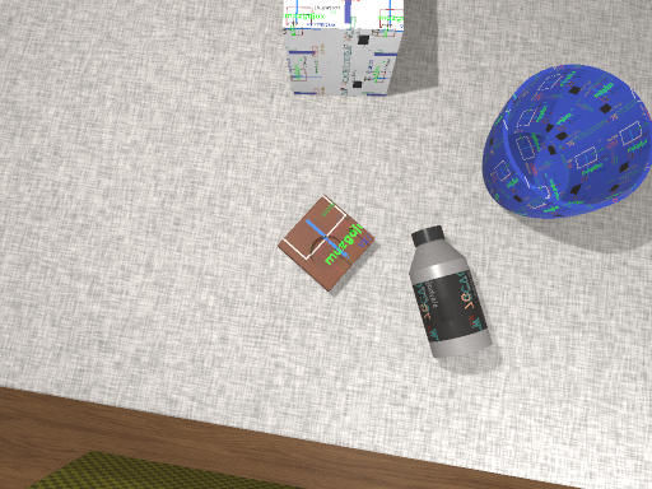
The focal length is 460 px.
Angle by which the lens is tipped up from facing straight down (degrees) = 9
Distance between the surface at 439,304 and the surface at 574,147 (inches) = 8.9
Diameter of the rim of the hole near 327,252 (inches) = 1.3
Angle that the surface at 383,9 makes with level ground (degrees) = 0
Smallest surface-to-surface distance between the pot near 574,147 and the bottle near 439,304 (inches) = 2.4
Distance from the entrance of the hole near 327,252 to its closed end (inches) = 0.3
